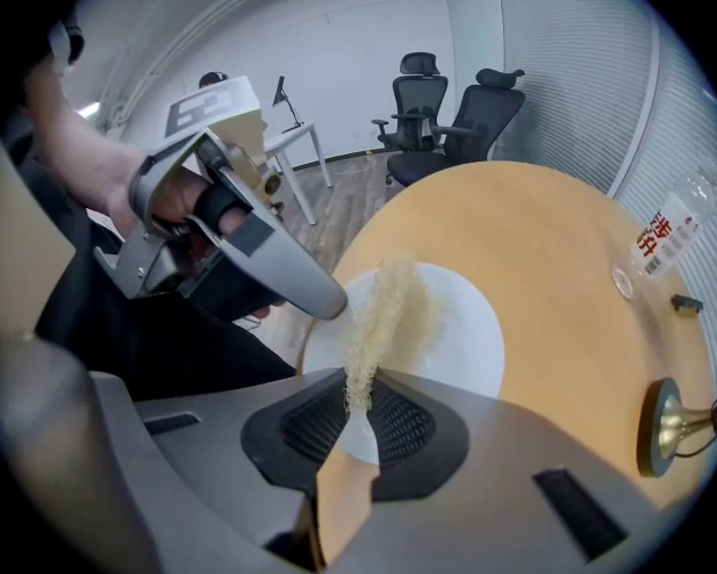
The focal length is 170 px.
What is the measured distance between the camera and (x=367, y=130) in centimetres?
201.1

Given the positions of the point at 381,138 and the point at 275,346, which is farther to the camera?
the point at 381,138

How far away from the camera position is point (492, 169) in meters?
0.304

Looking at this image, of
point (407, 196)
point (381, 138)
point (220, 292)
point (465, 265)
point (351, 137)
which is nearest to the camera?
point (220, 292)

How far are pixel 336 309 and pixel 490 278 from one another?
0.590 ft

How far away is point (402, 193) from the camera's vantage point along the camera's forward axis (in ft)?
0.973

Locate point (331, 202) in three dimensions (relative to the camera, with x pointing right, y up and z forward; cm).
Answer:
(-28.3, 88.3, 173.0)

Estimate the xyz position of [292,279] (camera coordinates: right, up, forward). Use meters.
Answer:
(-0.035, 0.004, 0.090)

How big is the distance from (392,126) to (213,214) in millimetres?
2878

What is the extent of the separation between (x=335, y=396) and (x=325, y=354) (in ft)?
0.215

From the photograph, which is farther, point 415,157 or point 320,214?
point 320,214

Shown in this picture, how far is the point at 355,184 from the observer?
1.866m

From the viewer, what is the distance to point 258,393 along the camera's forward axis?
6.8cm

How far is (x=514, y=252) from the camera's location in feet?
0.597

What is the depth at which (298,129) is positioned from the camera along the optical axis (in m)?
1.167

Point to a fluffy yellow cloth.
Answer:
(387, 307)

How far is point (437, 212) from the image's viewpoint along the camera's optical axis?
0.251 m

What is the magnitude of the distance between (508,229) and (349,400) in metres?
0.293
